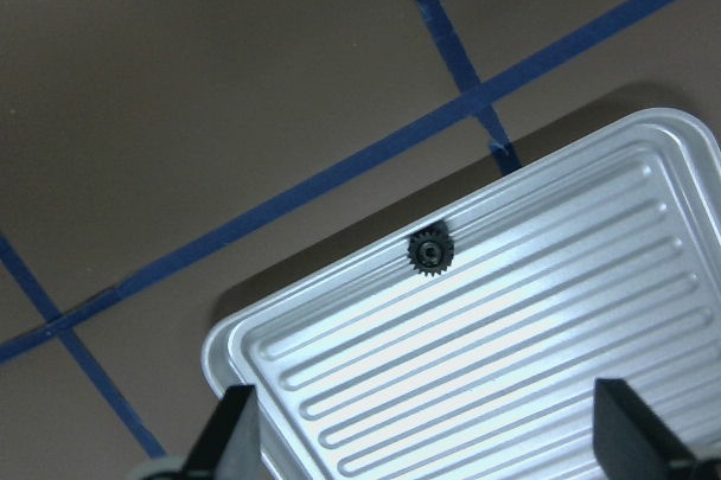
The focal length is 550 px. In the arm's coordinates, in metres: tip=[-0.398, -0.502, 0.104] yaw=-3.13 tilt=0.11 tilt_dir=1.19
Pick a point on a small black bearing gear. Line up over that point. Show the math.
Small black bearing gear: pixel (431, 245)
Going straight down, the gripper lands at: (416, 269)
Gap right in the picture: about 0.007 m
Gap up in the picture: about 0.014 m
Picture right, in the arm's axes = (cos(yaw), sin(yaw)) = (cos(-3.13), sin(-3.13)) = (-1.000, -0.012)
Picture up, in the arm's axes = (-sin(yaw), cos(yaw)) = (0.012, -1.000)
Move = gap right * picture right + gap up * picture up = 0.007 * (-1.000, -0.012) + 0.014 * (0.012, -1.000) = (-0.007, -0.014) m
Target = tip + move = (-0.398, -0.502) + (-0.007, -0.014) = (-0.405, -0.516) m
Length of the move = sqrt((-0.007)^2 + (-0.014)^2) = 0.016 m
Already lined up (within 0.02 m)? 0.016 < 0.02, so yes
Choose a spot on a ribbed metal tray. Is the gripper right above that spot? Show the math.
Ribbed metal tray: pixel (607, 263)
Going straight down, the gripper lands at: (416, 269)
Gap right in the picture: about 0.090 m
Gap up in the picture: about 0.002 m
Picture right, in the arm's axes = (cos(yaw), sin(yaw)) = (cos(-3.13), sin(-3.13)) = (-1.000, -0.012)
Picture up, in the arm's axes = (-sin(yaw), cos(yaw)) = (0.012, -1.000)
Move = gap right * picture right + gap up * picture up = 0.090 * (-1.000, -0.012) + 0.002 * (0.012, -1.000) = (-0.090, -0.003) m
Target = tip + move = (-0.398, -0.502) + (-0.090, -0.003) = (-0.488, -0.505) m
Length of the move = sqrt((-0.090)^2 + (-0.003)^2) = 0.090 m
Lined up (within 0.02 m)? 0.090 >= 0.02, so no
